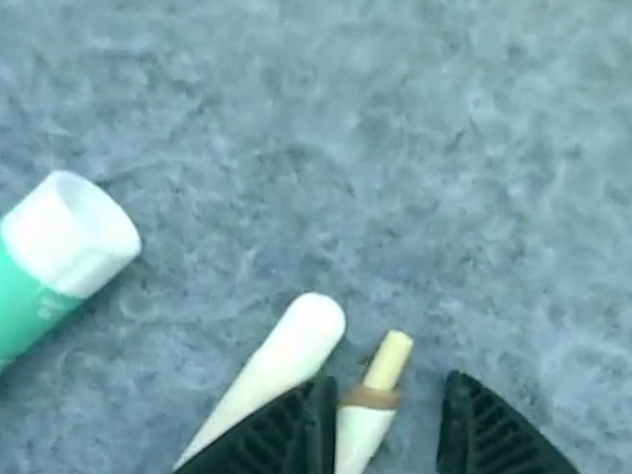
Q: What's the straight distance from point (507,361) over to point (412,464), in centimeters? Use a full sentence.
A: Going straight from point (507,361) to point (412,464) covers 2.8 cm.
Q: Depth to point (150,387), please. In centimeters, please. Use a full sentence.
A: From where the picture was taken, point (150,387) is about 13.2 cm away.
Q: Depth reading at point (412,464), in centimeters? Use a full sentence.
A: The range from the camera to point (412,464) is 12.3 cm.
Q: Tell me how far into the scene point (135,108) sits, measured from the camera. In centimeters, please. Use a full sentence.
A: The distance from the camera to point (135,108) is 12.8 cm.
